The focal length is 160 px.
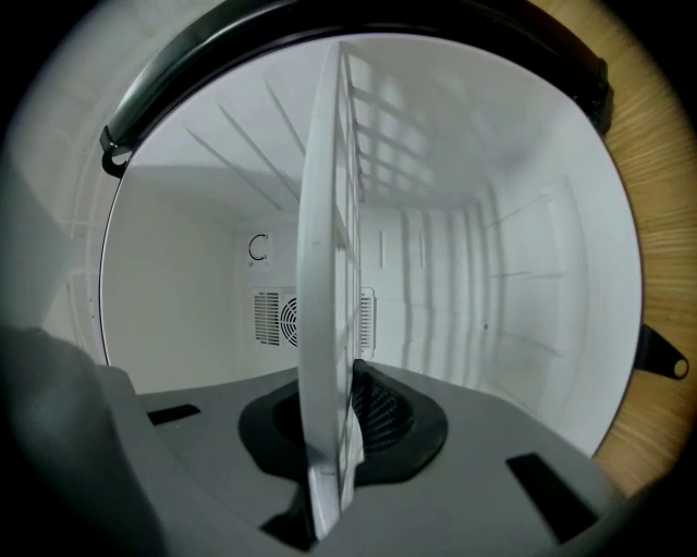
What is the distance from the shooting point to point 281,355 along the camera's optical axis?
0.237m

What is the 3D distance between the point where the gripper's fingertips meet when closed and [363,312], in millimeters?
121

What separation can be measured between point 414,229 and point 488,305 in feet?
0.493

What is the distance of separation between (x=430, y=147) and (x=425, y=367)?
272 millimetres

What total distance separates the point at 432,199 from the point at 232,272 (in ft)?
1.048

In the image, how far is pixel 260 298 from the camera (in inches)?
9.71

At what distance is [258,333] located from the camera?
0.801ft

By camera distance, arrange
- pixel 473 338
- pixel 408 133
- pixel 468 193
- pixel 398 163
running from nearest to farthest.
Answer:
pixel 408 133, pixel 398 163, pixel 468 193, pixel 473 338

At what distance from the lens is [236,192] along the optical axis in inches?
6.49

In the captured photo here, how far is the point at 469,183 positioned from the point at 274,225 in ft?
0.916

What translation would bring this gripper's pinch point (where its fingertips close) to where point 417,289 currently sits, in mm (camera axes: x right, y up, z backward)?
(100, 38, -115)

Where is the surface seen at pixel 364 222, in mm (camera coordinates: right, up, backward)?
(19, 81, -228)

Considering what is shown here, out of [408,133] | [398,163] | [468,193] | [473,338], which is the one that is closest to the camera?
[408,133]

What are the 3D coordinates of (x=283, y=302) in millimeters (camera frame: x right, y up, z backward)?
(-103, -36, -240)

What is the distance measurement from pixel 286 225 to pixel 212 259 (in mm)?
123

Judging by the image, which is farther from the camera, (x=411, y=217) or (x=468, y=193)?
(x=411, y=217)

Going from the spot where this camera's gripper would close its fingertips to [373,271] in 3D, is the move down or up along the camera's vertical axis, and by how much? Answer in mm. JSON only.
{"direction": "up", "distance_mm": 64}

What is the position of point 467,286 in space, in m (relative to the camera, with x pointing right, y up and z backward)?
(0.171, -0.011, -0.213)

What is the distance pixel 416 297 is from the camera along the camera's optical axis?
0.221 m

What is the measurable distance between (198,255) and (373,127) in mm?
250

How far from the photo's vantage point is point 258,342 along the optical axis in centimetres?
24.3

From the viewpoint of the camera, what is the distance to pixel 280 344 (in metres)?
0.238

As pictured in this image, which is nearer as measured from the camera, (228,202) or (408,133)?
(408,133)

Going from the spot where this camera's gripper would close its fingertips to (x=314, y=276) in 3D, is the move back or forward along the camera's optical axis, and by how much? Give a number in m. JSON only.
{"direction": "back", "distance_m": 0.050}

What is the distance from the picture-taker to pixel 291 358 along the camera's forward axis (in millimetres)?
234

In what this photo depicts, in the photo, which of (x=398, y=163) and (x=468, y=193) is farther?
(x=468, y=193)

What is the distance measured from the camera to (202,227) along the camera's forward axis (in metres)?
0.175
